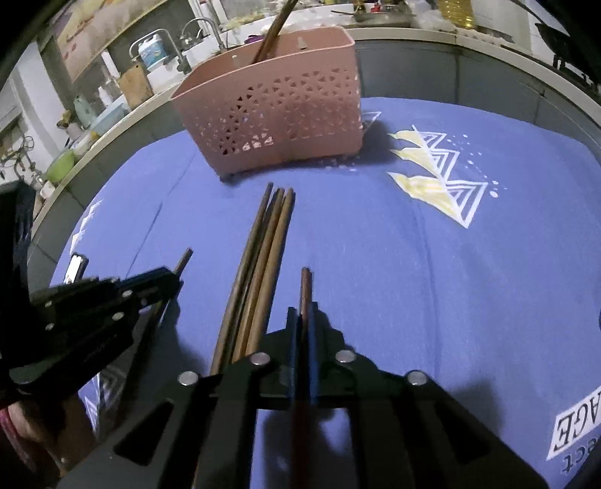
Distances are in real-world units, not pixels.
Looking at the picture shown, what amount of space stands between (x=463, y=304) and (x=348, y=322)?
68mm

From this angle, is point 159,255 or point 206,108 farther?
point 159,255

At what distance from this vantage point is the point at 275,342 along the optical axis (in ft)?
0.275

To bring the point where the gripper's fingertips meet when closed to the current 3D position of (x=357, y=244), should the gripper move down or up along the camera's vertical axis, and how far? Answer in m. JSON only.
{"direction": "up", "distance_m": 0.044}

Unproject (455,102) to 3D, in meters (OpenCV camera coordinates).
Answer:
(0.557, -0.559, 0.557)

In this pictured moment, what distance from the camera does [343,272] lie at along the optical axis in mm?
136

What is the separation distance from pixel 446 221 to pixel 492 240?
3.8 centimetres

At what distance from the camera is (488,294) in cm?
10.2

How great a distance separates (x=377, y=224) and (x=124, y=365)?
0.734 ft

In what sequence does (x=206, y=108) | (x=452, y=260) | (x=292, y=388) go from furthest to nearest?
1. (x=206, y=108)
2. (x=452, y=260)
3. (x=292, y=388)

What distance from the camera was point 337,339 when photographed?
8.4cm

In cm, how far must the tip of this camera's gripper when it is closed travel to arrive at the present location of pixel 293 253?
4.5

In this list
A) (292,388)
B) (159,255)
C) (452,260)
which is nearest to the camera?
(292,388)

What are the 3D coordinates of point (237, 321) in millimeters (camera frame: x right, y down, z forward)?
(-39, 39, 133)

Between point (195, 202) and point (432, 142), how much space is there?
0.248 meters

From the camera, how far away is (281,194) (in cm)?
18.0

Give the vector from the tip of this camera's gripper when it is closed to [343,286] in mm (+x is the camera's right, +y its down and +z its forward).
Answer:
(23, -20, 2)

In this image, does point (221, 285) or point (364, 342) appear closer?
point (364, 342)

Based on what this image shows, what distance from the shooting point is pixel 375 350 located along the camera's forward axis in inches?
4.23

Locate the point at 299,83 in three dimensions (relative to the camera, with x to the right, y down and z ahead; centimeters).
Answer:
(-0.2, -12.8, 13.6)

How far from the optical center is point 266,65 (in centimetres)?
12.2

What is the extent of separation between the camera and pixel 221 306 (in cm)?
14.4

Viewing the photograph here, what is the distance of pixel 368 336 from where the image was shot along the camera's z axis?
113 millimetres

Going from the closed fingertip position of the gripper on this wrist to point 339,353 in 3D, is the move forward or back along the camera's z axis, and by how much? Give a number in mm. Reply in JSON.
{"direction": "back", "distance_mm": 54}

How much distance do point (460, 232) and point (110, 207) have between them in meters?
0.488

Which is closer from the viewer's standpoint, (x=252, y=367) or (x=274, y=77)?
(x=252, y=367)

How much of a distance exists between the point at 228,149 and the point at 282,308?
0.499ft
